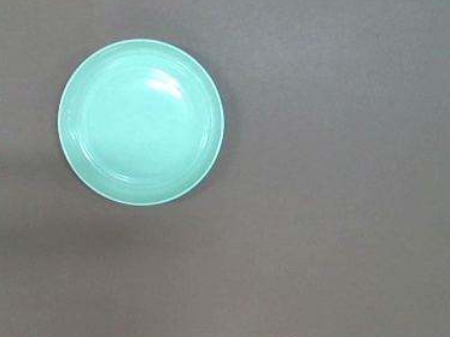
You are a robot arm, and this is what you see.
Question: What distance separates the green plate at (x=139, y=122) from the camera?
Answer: 0.576m

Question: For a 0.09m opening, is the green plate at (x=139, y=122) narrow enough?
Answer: no

